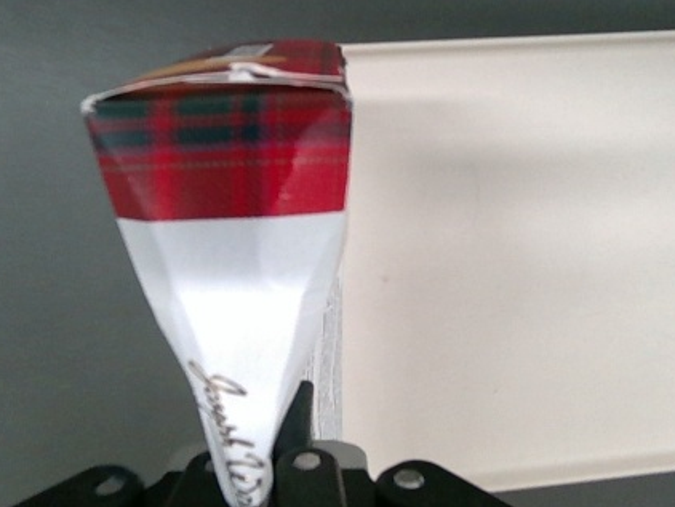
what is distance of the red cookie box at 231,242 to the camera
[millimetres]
roughly 105 millimetres
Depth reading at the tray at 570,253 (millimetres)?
roughly 369 millimetres
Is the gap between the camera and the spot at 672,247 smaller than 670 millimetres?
yes
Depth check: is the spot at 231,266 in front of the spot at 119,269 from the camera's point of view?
yes
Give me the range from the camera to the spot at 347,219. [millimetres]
roughly 347 millimetres
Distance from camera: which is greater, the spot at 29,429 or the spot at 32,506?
the spot at 29,429
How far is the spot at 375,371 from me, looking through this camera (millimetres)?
roughly 371 millimetres
